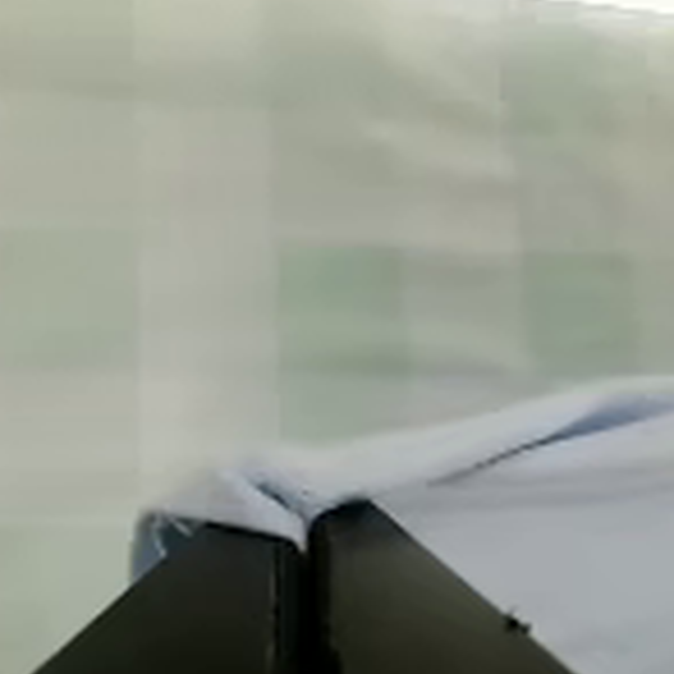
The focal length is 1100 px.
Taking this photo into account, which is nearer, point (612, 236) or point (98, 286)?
point (98, 286)

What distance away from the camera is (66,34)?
316 mm

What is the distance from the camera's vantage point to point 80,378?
0.294 meters

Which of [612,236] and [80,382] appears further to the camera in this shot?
[612,236]

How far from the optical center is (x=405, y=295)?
0.330m

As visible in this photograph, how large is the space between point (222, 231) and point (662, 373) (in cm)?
14.7

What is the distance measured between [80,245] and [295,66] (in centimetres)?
8.9

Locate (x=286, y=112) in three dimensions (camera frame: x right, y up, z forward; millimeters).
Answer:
(-15, 68, 332)

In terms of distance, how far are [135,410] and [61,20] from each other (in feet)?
0.380

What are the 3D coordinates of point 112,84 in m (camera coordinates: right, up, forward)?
(-0.065, 0.073, 0.317)

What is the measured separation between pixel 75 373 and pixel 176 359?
0.028 m

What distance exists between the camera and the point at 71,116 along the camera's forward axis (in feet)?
1.019

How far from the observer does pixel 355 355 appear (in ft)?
1.050

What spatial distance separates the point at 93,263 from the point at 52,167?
30mm

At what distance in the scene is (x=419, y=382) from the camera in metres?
0.324

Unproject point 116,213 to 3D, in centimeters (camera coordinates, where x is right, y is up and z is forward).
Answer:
(-6.2, 3.5, 30.8)

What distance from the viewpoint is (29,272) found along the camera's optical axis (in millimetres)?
296

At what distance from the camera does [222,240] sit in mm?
316

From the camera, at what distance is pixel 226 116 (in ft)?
1.068

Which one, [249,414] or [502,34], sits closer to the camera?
[249,414]
